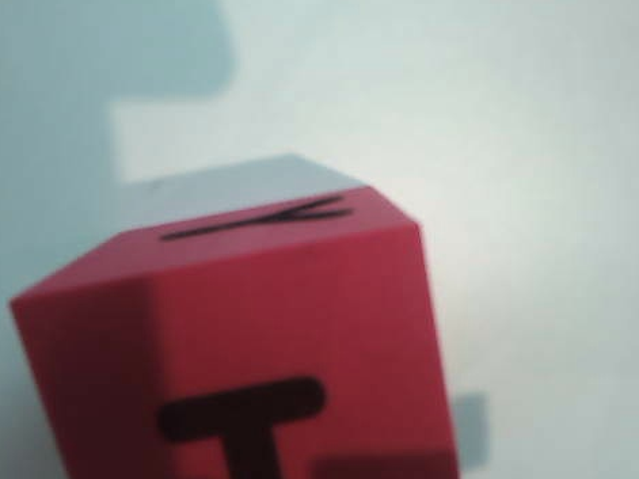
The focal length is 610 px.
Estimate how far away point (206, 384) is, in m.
0.07
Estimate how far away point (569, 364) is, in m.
0.14
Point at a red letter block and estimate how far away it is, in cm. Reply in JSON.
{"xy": [236, 364], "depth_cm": 7.1}
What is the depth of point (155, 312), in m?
0.07
